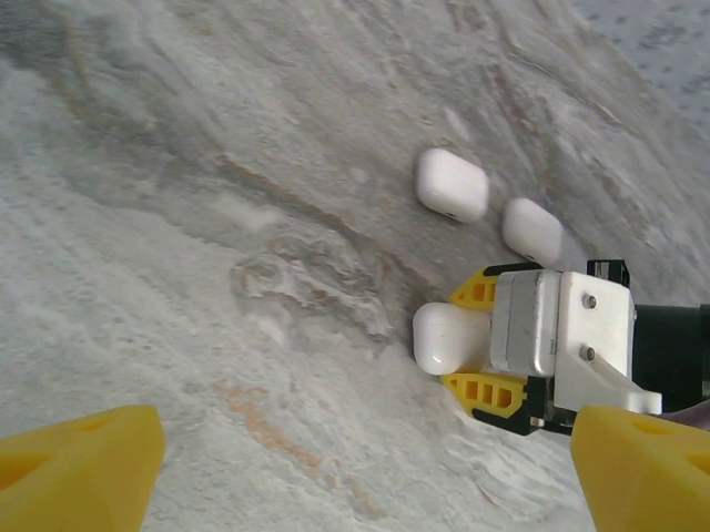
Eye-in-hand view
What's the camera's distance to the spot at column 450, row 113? 0.346 m
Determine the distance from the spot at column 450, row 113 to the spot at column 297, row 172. 0.154 m
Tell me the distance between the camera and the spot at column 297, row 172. 0.259 m
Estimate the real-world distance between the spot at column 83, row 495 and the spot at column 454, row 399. 0.252 m
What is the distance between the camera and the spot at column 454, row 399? 0.291 m
